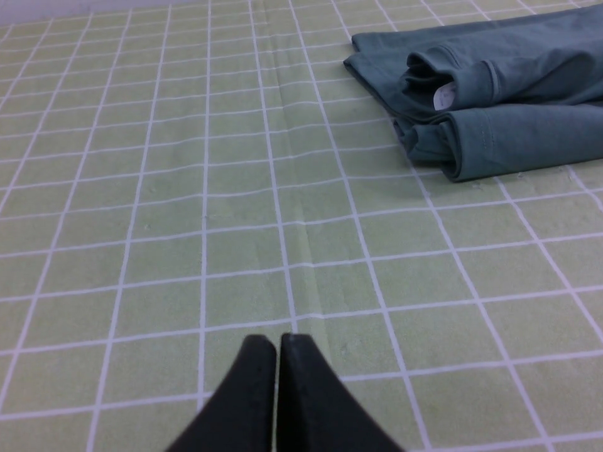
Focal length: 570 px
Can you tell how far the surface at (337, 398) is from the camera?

approx. 88 mm

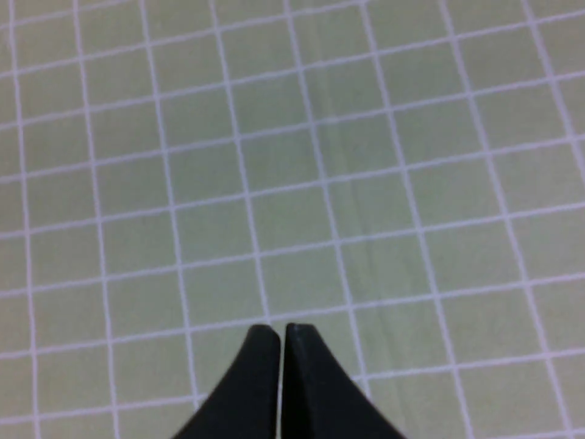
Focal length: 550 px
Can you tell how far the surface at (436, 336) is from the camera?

approx. 304 mm

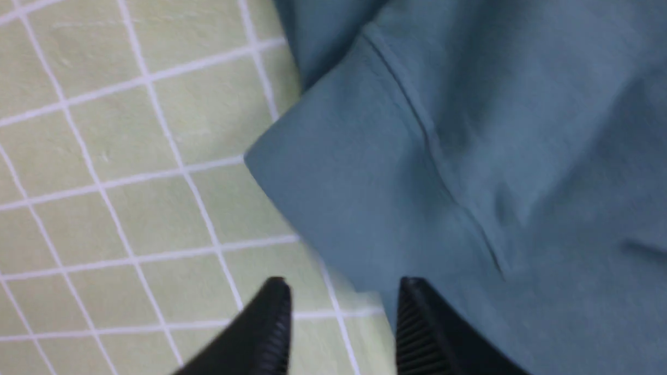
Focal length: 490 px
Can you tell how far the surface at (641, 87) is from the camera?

approx. 157 mm

